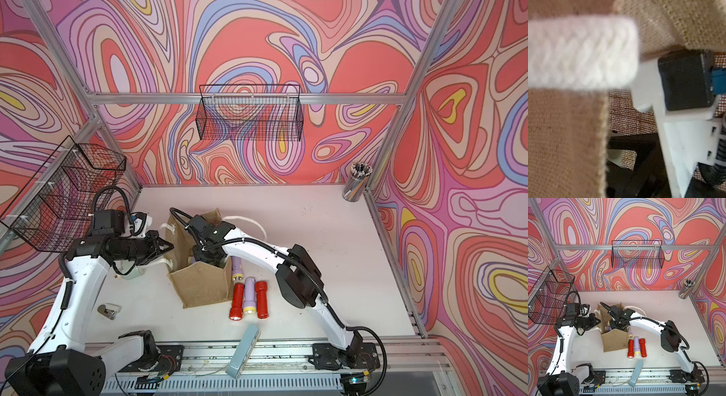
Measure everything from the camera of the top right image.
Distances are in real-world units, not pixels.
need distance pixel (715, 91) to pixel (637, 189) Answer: About 3.0 inches
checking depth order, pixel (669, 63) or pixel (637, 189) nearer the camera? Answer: Pixel (669, 63)
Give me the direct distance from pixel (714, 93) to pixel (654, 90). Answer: About 1.3 inches
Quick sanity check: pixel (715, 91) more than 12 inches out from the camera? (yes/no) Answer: No
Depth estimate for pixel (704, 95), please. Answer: About 5.6 inches
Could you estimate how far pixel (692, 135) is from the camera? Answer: About 6.3 inches
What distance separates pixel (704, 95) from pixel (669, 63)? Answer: About 1.0 inches
